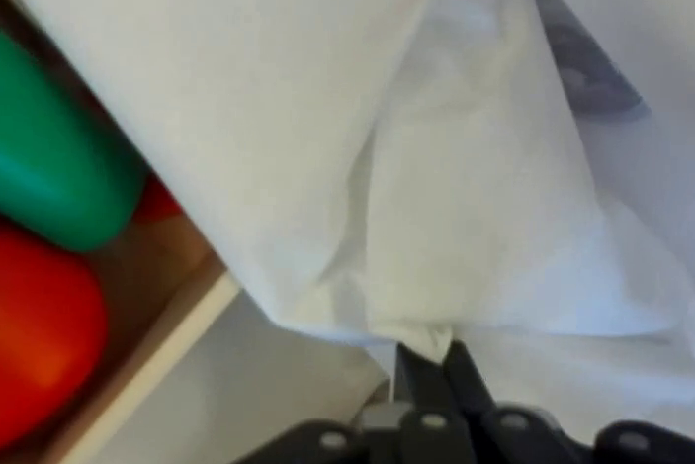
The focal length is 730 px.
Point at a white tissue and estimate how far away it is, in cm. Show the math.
Position in the image: (416, 215)
Opposite edges: (248, 291), (551, 56)
Span in pixels = √((551 - 248)² + (291 - 56)²) = 383 px
Real span ≈ 7.8 cm
Depth = focal length · real span / span in pixels = 730 · 7.8 / 383 = 14.9 cm
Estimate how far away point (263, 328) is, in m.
0.20
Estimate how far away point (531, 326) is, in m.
0.17
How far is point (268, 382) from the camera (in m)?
0.20
